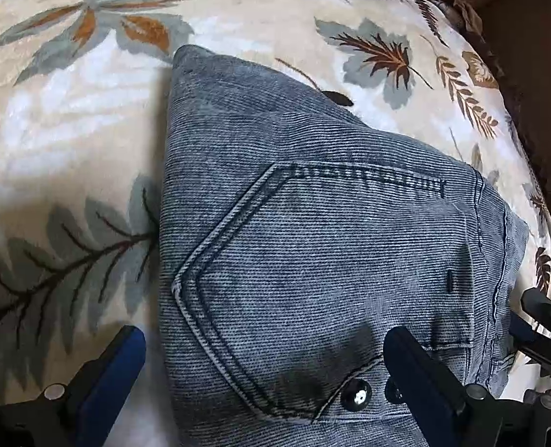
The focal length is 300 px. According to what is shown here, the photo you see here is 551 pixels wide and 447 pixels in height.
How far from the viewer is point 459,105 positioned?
12.14 inches

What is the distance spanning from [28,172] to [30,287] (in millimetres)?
54

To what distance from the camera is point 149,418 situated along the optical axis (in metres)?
0.096

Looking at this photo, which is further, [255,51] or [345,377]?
[255,51]

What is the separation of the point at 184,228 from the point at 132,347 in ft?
0.155

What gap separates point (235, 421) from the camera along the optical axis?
0.290ft

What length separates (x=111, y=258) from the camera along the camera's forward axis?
11.0cm

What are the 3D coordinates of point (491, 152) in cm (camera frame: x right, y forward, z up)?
(28.4, 31.1, 9.9)

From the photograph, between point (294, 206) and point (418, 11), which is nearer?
point (294, 206)

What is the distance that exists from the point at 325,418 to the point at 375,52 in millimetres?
307

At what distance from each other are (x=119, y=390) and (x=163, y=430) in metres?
0.039

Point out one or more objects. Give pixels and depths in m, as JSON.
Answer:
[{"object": "metal button", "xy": [355, 397], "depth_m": 0.103}, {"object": "jeans", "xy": [312, 251], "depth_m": 0.110}]

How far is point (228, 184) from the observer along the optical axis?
4.39 inches

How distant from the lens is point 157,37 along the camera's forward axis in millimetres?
160

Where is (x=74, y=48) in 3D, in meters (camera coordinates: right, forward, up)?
(-0.123, 0.133, 0.114)

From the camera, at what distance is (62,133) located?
116mm

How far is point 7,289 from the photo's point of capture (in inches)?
3.31

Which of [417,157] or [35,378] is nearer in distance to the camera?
[35,378]
